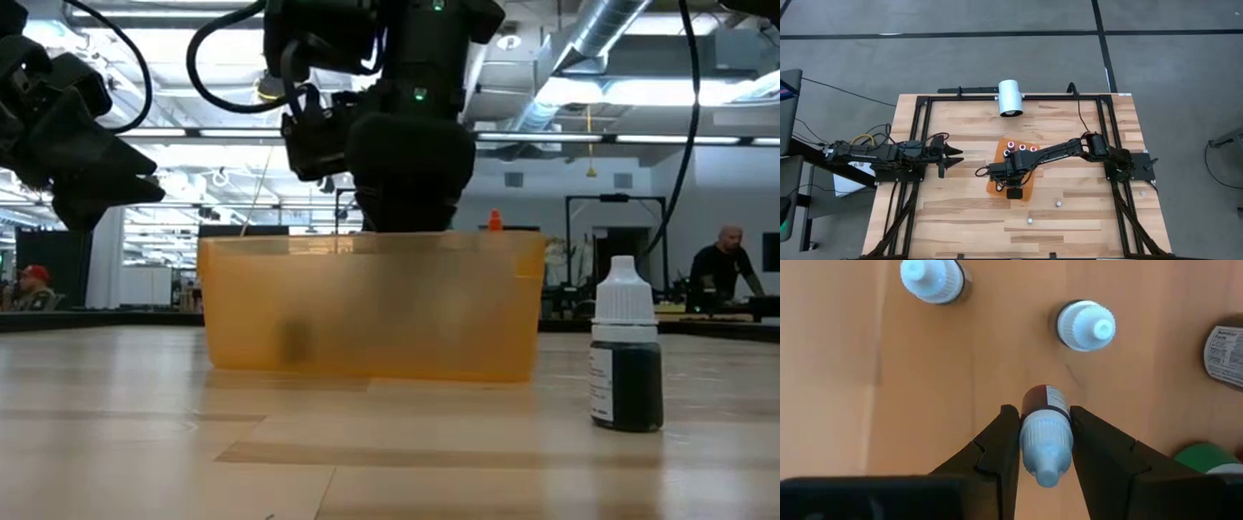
The range from the camera to the small food coloring bottle at (1044, 436) is 8.8 cm.
